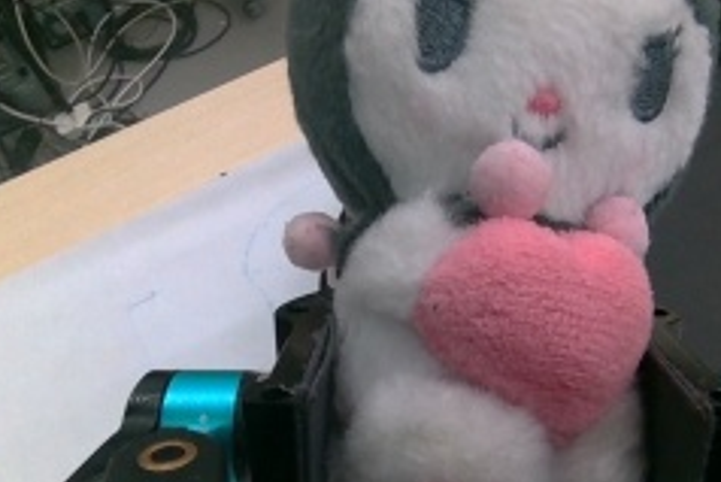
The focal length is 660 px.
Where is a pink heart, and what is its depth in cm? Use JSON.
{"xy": [531, 319], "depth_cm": 5.9}
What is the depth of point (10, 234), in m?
0.329
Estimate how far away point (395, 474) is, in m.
0.072
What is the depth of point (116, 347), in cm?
26.7
